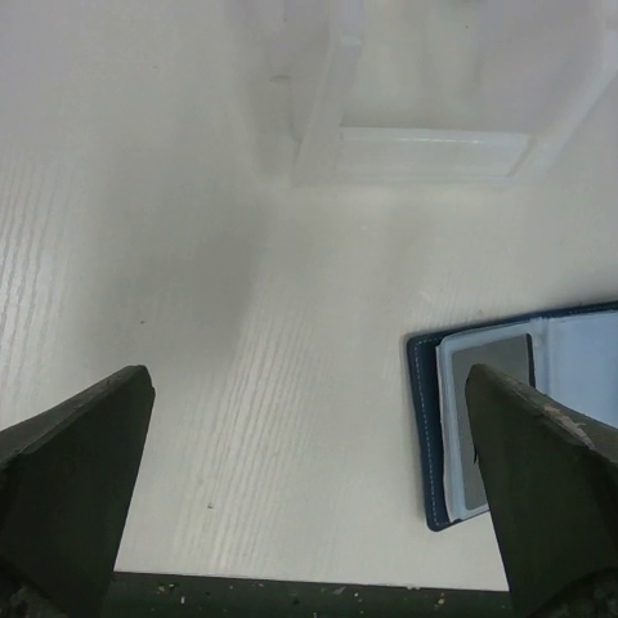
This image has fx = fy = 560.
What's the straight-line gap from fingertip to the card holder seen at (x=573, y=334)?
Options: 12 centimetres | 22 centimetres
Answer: 22 centimetres
